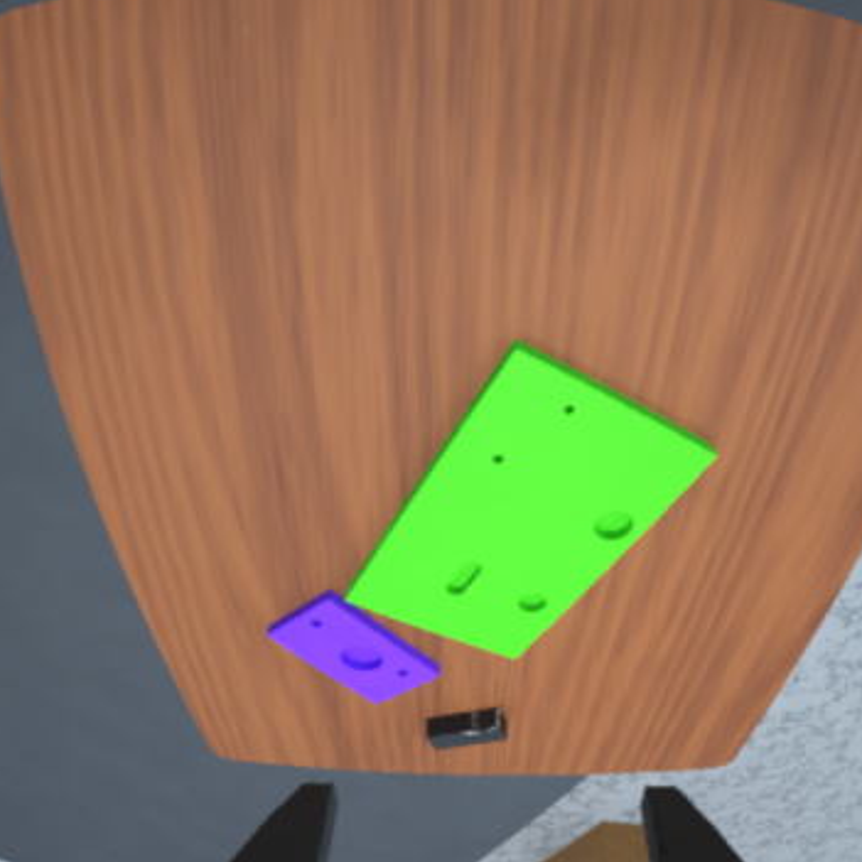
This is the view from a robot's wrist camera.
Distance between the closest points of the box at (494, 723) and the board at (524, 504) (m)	0.07
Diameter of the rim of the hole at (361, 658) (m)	0.03
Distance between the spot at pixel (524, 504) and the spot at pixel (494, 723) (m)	0.20
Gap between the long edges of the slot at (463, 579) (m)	0.01
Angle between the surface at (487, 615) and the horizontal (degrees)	0
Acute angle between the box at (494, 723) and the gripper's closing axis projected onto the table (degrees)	17
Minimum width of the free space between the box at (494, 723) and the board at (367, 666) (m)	0.04
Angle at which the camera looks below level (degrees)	53
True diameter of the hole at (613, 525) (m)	0.02
